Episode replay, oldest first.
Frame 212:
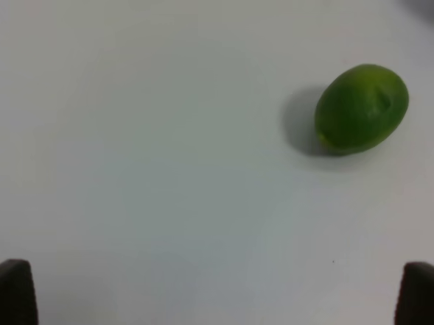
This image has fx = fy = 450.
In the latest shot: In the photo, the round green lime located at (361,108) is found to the right of the gripper.
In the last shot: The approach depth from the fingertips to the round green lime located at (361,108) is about 0.249 m.
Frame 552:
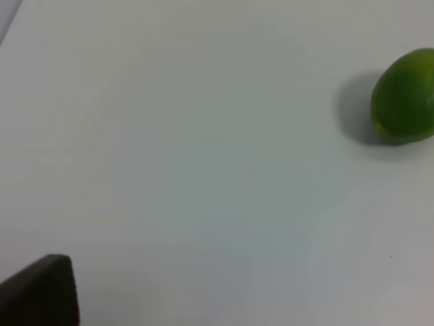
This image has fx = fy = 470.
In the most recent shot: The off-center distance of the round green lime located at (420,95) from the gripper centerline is 0.126 m to the right.
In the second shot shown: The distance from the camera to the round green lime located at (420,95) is 0.358 m.
